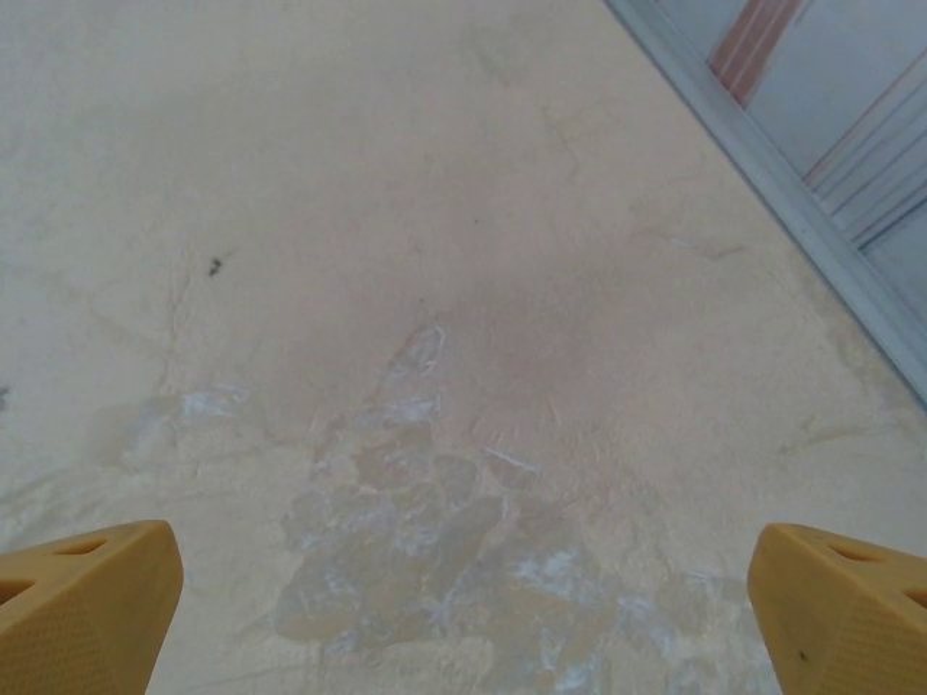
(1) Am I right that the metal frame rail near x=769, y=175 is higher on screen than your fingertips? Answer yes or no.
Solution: Yes
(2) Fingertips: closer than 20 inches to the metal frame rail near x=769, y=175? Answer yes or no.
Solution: Yes
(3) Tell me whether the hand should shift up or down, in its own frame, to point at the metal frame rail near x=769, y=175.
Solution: Up
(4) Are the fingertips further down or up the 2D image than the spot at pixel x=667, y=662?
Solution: Up
